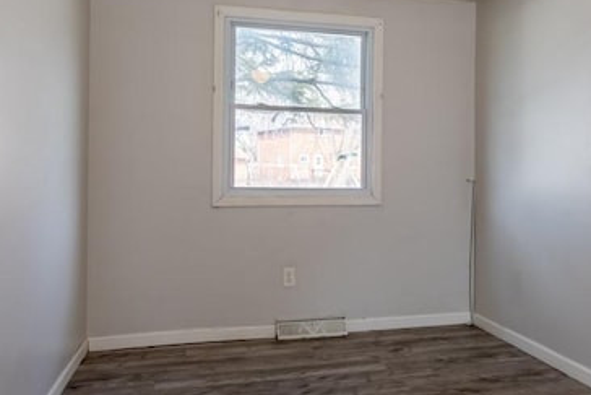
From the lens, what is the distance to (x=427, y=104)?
350 cm

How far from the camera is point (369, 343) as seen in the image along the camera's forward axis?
3.24 metres

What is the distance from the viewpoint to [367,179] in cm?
350

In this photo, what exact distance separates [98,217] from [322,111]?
5.14ft

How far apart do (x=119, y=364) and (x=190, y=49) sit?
6.30 ft

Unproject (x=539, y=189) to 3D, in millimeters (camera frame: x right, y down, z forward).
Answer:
(1462, -48, 2865)

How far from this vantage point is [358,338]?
3.35 metres

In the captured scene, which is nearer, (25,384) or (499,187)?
(25,384)

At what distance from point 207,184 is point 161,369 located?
111 cm

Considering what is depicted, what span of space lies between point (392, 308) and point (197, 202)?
4.99 feet

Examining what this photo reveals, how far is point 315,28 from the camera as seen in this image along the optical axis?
338 centimetres

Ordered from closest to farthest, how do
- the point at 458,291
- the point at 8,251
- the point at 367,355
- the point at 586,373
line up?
the point at 8,251
the point at 586,373
the point at 367,355
the point at 458,291

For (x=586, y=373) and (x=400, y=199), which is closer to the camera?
(x=586, y=373)

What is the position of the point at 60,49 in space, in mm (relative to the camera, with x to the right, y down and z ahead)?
(-1107, -711, 2500)

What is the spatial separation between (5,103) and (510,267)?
286 centimetres

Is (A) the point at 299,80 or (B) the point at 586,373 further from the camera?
(A) the point at 299,80

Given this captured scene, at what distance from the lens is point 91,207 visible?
3226 mm

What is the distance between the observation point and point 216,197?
332 centimetres

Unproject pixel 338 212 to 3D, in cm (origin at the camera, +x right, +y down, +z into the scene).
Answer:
(31, 10, 344)

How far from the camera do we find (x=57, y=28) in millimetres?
2435

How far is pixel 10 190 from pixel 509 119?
9.00 ft

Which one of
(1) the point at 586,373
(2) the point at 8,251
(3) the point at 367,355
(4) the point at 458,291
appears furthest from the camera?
(4) the point at 458,291

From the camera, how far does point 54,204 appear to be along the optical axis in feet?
8.04
